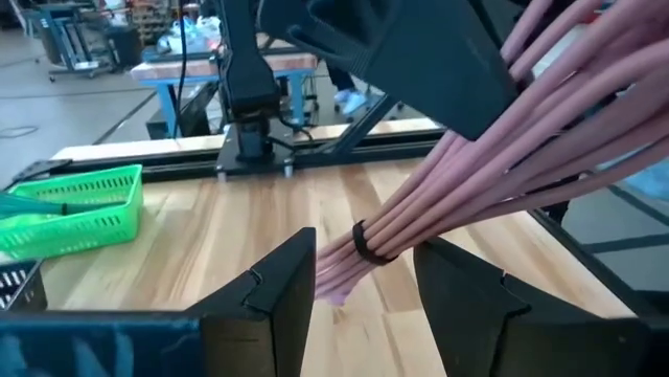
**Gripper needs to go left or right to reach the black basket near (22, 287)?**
I'd say left.

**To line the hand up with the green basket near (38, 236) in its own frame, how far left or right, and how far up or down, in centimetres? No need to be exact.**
You'd move 35 cm to the left and 12 cm down.

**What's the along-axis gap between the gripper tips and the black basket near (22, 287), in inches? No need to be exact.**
Close to 6 in.

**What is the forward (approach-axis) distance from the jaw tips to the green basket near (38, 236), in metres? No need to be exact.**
0.24 m or so.

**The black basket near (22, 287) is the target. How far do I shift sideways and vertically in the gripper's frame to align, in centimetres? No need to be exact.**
Aligning the claw with the black basket near (22, 287) in the gripper frame takes 28 cm to the left and 12 cm down.

